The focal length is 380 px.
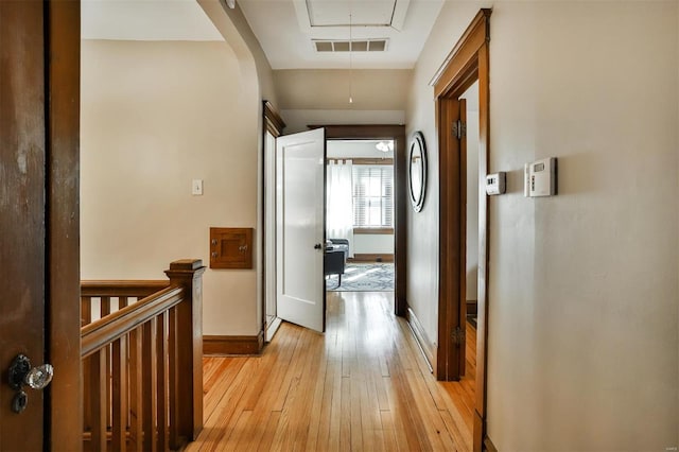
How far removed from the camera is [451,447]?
6.23 ft

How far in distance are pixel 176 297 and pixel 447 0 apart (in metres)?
2.38

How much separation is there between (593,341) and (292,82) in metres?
3.51

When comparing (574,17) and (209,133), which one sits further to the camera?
(209,133)

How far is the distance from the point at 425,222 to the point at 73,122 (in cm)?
267

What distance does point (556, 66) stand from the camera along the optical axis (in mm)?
1174

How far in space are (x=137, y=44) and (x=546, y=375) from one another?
3.52 meters

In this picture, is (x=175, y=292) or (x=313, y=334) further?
(x=313, y=334)

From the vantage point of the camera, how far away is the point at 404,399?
2371 millimetres

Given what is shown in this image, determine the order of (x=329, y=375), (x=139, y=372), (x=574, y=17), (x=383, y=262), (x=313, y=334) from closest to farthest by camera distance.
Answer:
(x=574, y=17)
(x=139, y=372)
(x=329, y=375)
(x=313, y=334)
(x=383, y=262)

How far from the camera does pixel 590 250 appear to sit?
1.01 m

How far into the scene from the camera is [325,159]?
359cm

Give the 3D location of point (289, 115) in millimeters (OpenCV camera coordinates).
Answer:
(-545, -1199, 4148)

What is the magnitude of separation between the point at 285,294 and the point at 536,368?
298cm

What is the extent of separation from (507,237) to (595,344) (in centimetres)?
62

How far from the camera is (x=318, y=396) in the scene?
7.94 ft

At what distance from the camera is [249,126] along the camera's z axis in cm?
312

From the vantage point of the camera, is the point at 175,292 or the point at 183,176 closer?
the point at 175,292

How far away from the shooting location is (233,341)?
314 centimetres

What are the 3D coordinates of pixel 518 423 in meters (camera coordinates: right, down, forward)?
(0.68, 0.75, 1.46)

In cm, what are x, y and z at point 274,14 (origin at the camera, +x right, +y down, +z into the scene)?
(-46, -149, 270)

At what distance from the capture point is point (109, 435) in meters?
1.96

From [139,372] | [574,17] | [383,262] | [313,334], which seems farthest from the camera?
[383,262]
